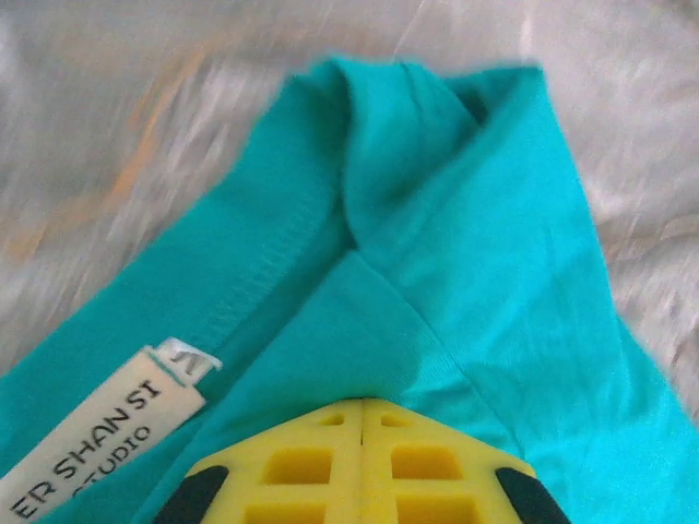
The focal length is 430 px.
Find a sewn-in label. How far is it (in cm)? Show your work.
Position in the image: (104, 437)
Edges: (67, 416), (111, 471)
Size in pixels = sqrt((111 - 67)^2 + (471 - 416)^2) = 70 px
Actual size: about 1.3 cm
Distance from the camera = focal length * actual size / size in pixels = 430 * 1.3 / 70 = 8.0 cm
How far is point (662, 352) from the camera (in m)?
0.137
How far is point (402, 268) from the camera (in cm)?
9.7
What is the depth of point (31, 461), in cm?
7.5
